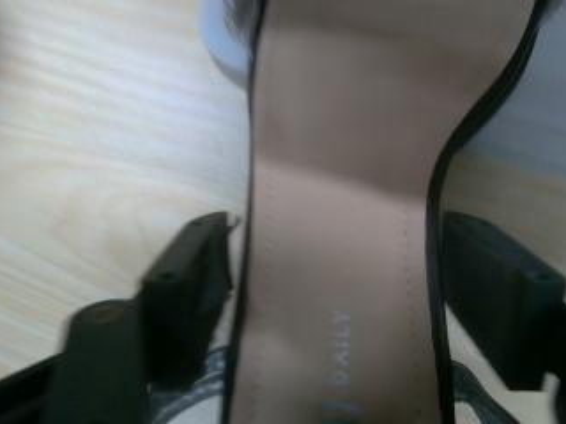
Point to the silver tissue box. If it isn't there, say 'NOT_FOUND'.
NOT_FOUND
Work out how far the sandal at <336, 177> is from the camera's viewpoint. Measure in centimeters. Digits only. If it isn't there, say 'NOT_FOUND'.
8.8
